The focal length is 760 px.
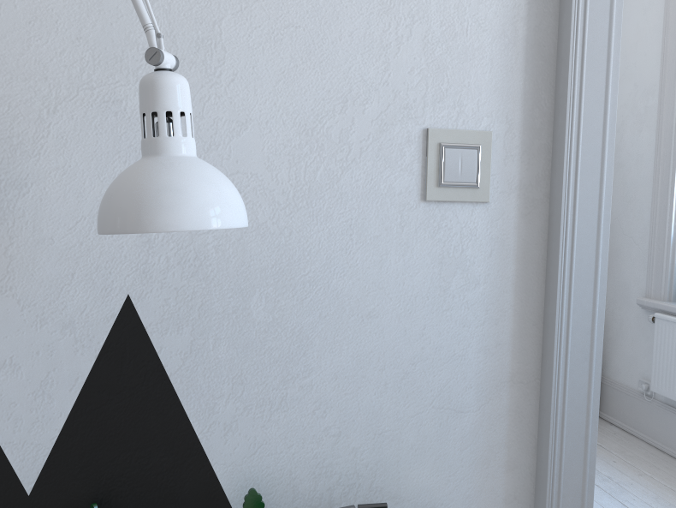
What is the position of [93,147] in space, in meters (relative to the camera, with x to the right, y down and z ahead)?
(-0.39, -0.17, 1.26)

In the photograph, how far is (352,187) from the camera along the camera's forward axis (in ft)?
4.40

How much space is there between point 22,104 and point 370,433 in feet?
2.64

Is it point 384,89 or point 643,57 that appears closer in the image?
point 384,89

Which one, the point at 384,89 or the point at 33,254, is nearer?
the point at 33,254

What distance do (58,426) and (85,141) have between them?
472 millimetres

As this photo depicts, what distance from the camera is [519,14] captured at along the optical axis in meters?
1.38

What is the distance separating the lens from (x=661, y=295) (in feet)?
12.3

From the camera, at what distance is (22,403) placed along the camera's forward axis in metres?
1.27

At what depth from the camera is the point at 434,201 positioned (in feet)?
4.50

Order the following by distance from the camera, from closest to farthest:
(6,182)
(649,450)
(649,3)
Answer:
(6,182) → (649,450) → (649,3)

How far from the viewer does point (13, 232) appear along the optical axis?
125 cm

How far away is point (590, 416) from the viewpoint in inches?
55.3

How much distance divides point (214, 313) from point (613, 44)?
855 millimetres

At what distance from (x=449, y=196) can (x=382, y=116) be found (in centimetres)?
19

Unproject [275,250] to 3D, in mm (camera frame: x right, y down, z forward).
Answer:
(-107, -6, 1325)

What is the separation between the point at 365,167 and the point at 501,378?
473 millimetres

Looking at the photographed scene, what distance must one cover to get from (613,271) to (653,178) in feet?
2.05

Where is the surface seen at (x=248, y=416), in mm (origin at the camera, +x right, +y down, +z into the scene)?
(-158, 287, 1337)

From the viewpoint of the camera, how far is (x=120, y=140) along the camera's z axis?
1.27 meters

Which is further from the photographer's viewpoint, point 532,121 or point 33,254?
point 532,121

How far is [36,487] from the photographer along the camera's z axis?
128 centimetres

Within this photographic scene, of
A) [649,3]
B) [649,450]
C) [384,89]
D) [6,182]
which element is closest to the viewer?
[6,182]
